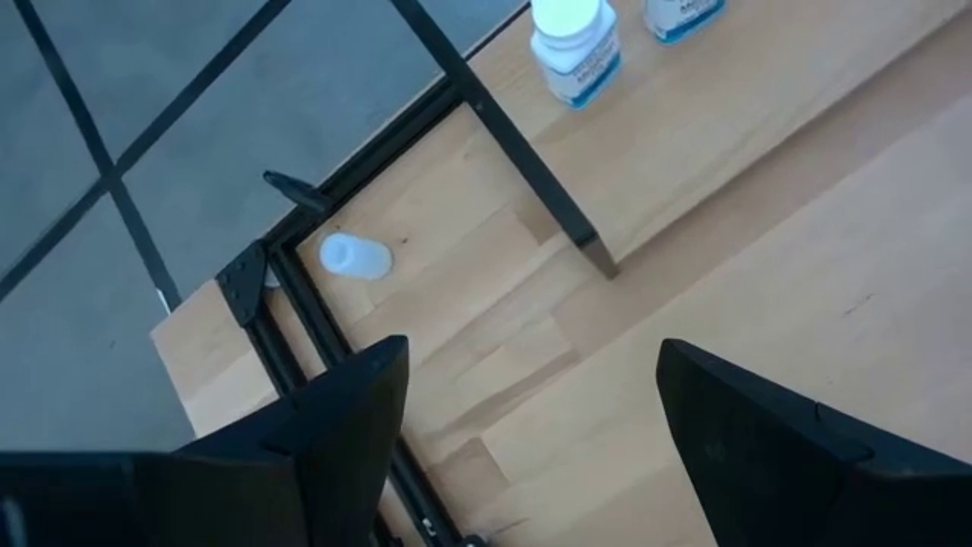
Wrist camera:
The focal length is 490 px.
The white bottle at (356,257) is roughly 0.031 meters across.
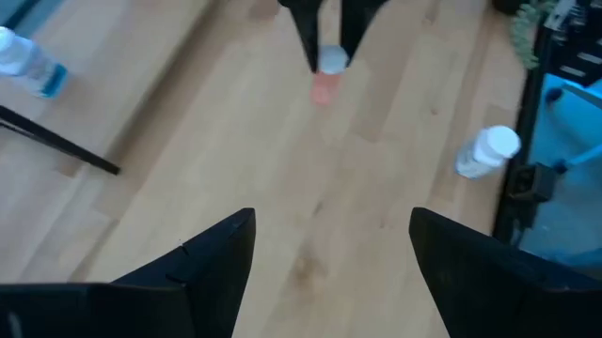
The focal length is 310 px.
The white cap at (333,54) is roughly 0.024 meters across.
